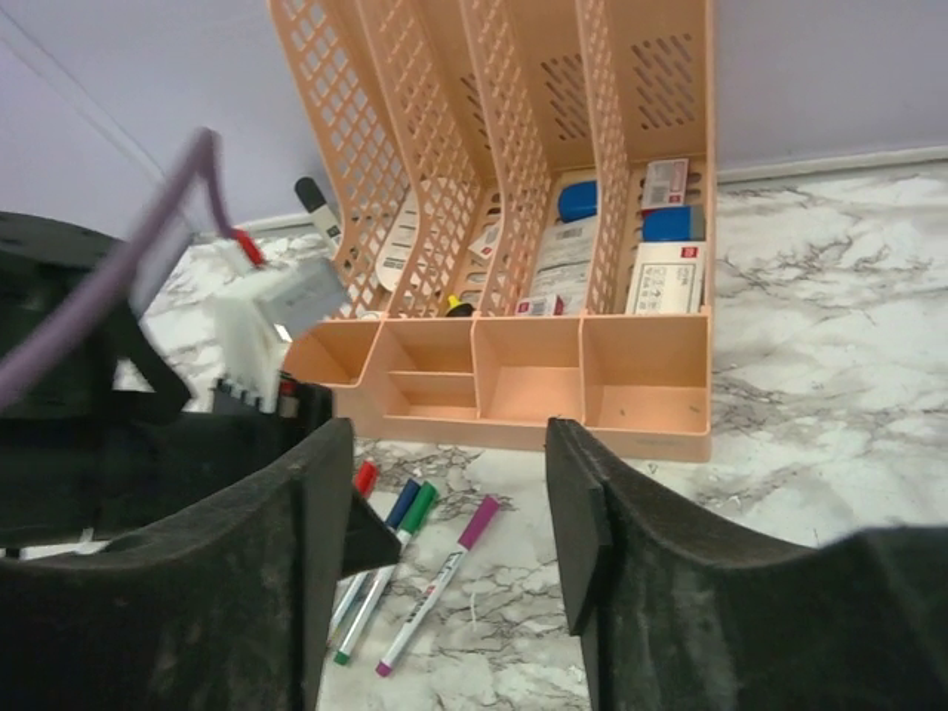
The distance from the fingertips to the green cap at [425, 496] is 31.5 cm.
Relative to the jaws, the side-to-side position of the magenta cap at [489, 507] is 1.8 cm right.
The lateral shift required before the jaws line up with the red cap at [366, 474] is 8.2 cm left.
